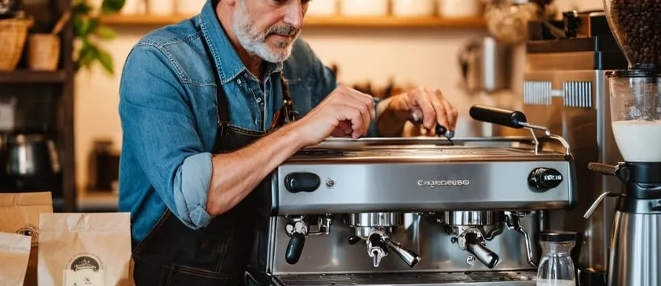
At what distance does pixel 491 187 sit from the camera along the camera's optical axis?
1.80m

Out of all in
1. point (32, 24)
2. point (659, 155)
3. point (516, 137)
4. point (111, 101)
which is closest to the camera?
point (659, 155)

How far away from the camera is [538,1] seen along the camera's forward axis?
12.6 feet

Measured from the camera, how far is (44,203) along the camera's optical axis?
5.77 feet

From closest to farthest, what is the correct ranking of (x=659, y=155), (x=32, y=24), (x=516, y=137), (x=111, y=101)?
(x=659, y=155)
(x=516, y=137)
(x=32, y=24)
(x=111, y=101)

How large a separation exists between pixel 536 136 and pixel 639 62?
0.42 meters

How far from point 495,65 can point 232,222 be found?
2504mm

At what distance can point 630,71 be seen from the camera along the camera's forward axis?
69.0 inches

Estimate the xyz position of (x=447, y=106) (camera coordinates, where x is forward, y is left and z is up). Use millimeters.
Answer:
(2188, -268, 83)

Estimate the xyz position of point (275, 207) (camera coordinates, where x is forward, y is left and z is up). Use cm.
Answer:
(173, 10, -12)

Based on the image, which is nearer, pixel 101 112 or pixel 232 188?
pixel 232 188

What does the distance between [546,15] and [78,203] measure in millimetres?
2017

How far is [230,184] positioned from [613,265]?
0.73 m

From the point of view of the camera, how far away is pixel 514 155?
1.86m

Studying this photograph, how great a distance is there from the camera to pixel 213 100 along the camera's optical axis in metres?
2.03

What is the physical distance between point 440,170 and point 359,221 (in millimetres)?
182

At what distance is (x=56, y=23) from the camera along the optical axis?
11.6ft

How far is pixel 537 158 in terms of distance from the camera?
1827 mm

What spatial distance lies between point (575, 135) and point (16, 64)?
2262 millimetres

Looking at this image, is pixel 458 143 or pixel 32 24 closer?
pixel 458 143

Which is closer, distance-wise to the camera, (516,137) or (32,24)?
(516,137)

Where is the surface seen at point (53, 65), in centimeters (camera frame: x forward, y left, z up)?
(346, 101, 28)

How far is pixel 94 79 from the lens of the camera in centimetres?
439
